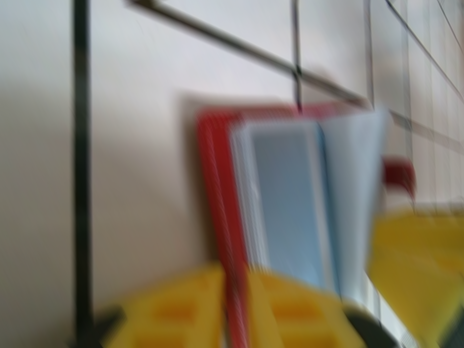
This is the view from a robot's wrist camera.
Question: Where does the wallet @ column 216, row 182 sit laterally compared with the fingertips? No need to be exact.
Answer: It's 6mm to the left.

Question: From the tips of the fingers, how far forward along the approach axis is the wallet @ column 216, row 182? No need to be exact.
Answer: Around 13mm to go.

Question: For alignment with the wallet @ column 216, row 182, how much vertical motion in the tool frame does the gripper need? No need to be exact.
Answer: Looks like 29mm up.

